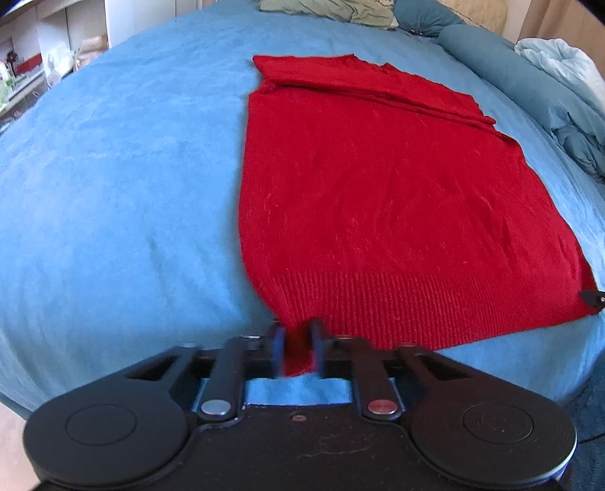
Compare the surface at column 275, row 192 with the surface at column 156, row 107: which one is closer to the camera? Answer in a sentence.
The nearer to the camera, of the surface at column 275, row 192 and the surface at column 156, row 107, is the surface at column 275, row 192.
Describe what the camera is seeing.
A black gripper is holding the corner of a red knit garment that is spread out on a blue-covered bed, with pillows and bedding at the far end.
Identify the one closer to the camera: the surface at column 439, row 102 or the blue bedspread near column 113, row 188. Answer in a sentence.
Depth-wise, of the surface at column 439, row 102 and the blue bedspread near column 113, row 188, the nearer is the blue bedspread near column 113, row 188.
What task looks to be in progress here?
folding a garment
Give me the range from the camera to the surface at column 94, row 281. Answer in a sentence.
The distance between the lens and the surface at column 94, row 281 is 5.5 inches.
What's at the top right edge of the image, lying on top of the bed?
bunched-up pale bedding
Camera distance of the red knit sweater near column 378, row 188? Answer in a sentence.
Measured from the camera, the red knit sweater near column 378, row 188 is 8.6 inches away.
